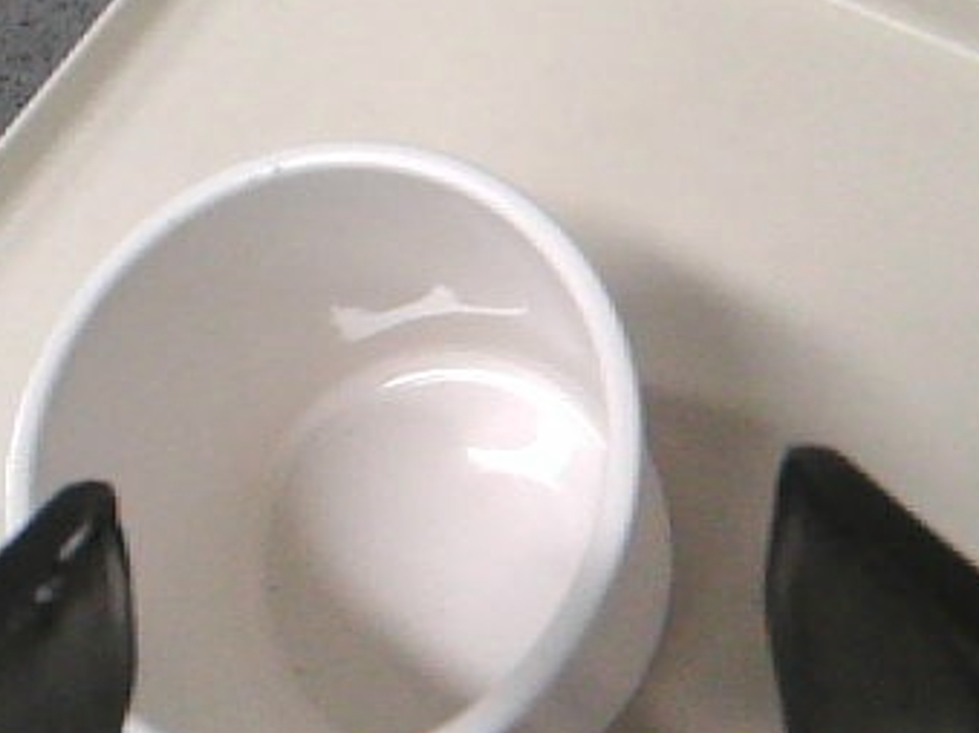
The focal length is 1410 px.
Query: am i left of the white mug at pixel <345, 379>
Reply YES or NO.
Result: NO
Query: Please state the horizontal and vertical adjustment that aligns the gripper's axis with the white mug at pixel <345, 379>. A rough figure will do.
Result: 2 cm to the left, 6 cm down
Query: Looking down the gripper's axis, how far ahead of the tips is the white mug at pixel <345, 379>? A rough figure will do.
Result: 14 cm
